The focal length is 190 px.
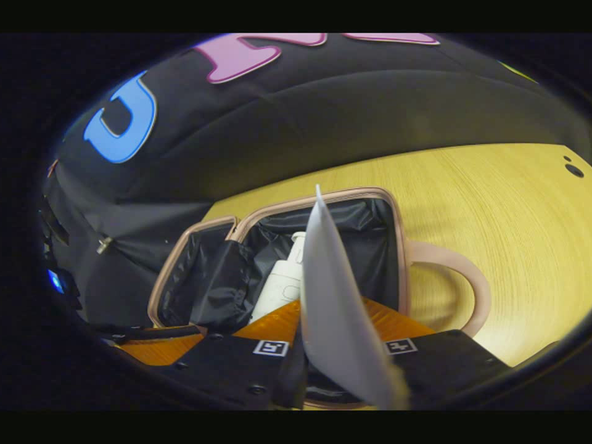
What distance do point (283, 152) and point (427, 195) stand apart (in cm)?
28.1

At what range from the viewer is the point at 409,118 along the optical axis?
0.220 m

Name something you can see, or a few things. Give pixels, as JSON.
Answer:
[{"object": "bottle", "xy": [281, 287]}]

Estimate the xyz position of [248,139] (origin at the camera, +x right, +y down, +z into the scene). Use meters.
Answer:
(-0.102, -0.188, 0.329)

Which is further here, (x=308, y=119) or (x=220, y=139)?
(x=220, y=139)

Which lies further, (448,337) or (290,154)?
(290,154)

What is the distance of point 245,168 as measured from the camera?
419mm

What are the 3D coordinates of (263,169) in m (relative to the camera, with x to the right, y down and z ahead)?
(-0.081, -0.140, 0.416)

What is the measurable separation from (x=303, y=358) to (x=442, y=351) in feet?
0.201

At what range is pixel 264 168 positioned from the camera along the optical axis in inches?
16.20

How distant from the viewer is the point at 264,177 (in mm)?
444

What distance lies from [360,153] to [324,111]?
0.415ft

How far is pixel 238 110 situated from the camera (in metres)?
0.258

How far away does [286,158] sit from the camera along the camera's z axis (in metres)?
0.376

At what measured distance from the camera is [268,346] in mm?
62

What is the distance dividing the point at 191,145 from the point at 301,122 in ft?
0.884

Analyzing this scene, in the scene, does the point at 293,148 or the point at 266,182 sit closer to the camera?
the point at 293,148

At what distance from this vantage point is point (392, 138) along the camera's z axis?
27.8 cm
